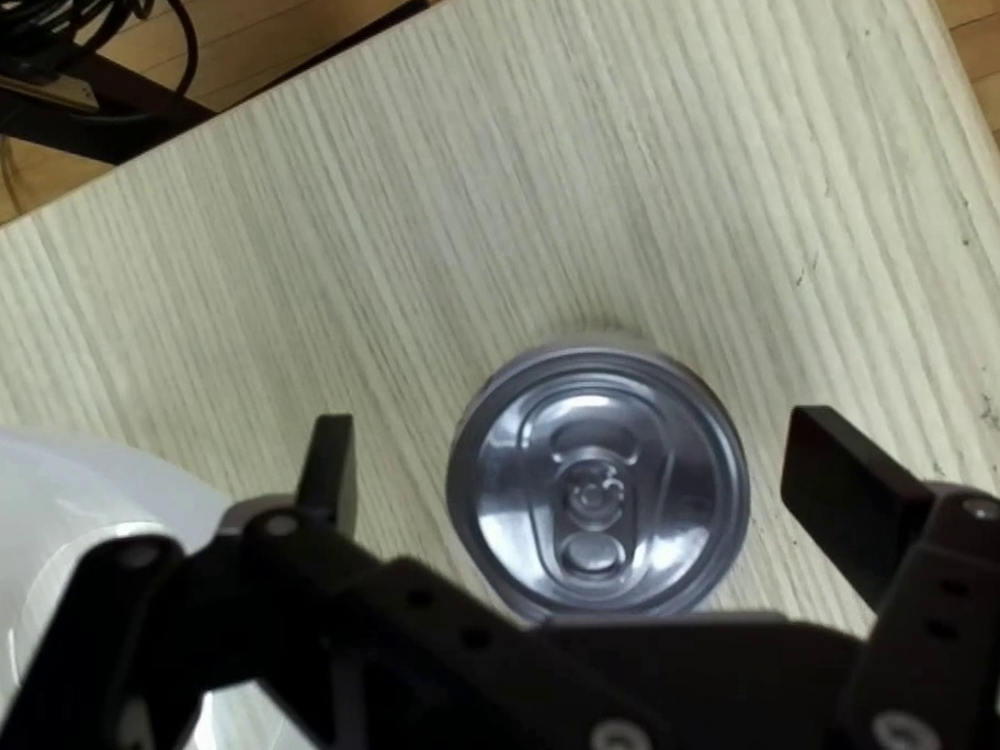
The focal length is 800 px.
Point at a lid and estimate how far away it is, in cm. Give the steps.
Pixel: (595, 468)
Endpoints: (447, 481), (745, 471)
Size in the image = √((745 - 447)² + (481 - 471)²) = 298 px
True size ≈ 5.4 cm
Distance = focal length × true size / size in the image = 800 × 5.4 / 298 = 14.5 cm
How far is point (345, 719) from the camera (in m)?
0.10
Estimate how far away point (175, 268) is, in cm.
27.1
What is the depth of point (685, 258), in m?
0.24
